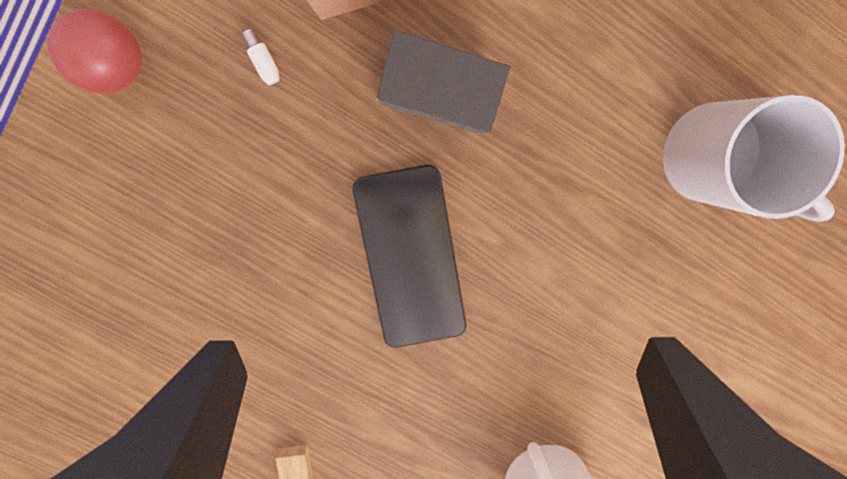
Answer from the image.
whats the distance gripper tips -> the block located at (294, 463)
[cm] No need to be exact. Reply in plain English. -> The block located at (294, 463) sits 40cm from the gripper's fingertips.
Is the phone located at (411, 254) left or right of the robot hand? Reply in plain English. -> Relative to the gripper, the phone located at (411, 254) is on the left.
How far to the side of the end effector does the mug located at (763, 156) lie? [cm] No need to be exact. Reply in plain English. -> The sideways correction needed to align the end effector with the mug located at (763, 156) is 27cm right.
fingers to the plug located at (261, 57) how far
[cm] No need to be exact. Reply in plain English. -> The Euclidean distance from the gripper fingertips to the plug located at (261, 57) is 33cm.
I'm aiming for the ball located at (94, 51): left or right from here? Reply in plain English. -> The ball located at (94, 51) lies to the gripper's left.
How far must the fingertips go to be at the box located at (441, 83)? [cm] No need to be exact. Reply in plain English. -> The separation between the fingertips and the box located at (441, 83) measures 24cm.
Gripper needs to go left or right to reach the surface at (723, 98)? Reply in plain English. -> Horizontally, the surface at (723, 98) is offset from the gripper to the right.
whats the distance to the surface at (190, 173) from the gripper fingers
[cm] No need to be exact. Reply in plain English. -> The gap from the gripper tips to the surface at (190, 173) is around 36cm.
